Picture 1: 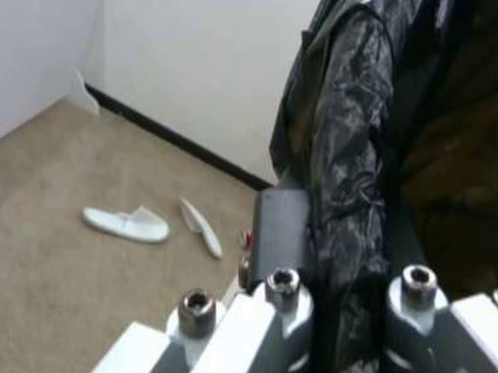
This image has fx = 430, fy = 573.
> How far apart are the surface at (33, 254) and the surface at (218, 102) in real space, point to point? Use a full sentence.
In the real scene, the surface at (33, 254) and the surface at (218, 102) are separated by 1.1 m, point to point.
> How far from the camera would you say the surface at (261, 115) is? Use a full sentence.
From the lens, the surface at (261, 115) is about 2.0 m away.
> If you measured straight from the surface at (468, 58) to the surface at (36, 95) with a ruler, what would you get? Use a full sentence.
Measured point to point, the surface at (468, 58) and the surface at (36, 95) are 1.6 m apart.
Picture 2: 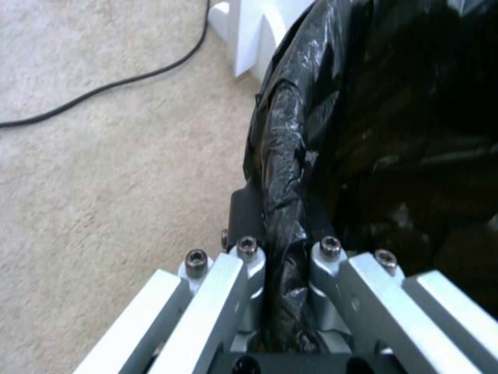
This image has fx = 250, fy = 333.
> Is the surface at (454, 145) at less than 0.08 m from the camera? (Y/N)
N
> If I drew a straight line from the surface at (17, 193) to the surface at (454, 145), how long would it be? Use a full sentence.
The surface at (17, 193) and the surface at (454, 145) sit about 0.5 m from each other.
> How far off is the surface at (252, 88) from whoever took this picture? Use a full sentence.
The z-distance from the camera to the surface at (252, 88) is 0.5 m.
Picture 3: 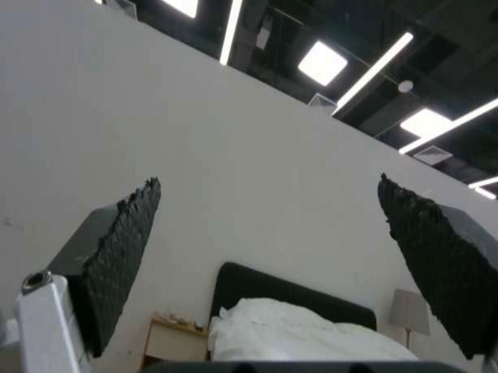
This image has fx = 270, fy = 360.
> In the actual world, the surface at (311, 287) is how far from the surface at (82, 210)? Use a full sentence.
The estimated distance from the surface at (82, 210) to the surface at (311, 287) is 1.9 m.
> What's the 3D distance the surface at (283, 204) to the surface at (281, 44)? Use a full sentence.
The Euclidean distance from the surface at (283, 204) to the surface at (281, 44) measures 2.8 m.
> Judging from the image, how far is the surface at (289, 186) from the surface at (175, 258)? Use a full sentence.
The distance from the surface at (289, 186) to the surface at (175, 258) is 1.1 m.
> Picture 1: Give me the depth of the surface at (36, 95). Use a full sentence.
The z-distance from the camera to the surface at (36, 95) is 1.5 m.
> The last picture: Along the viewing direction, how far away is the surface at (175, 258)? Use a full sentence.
The camera is separated from the surface at (175, 258) by 2.0 m.
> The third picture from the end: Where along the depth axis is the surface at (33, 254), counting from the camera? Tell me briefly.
The scene depth at the surface at (33, 254) is 1.1 m.
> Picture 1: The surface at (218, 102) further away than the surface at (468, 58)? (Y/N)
Y
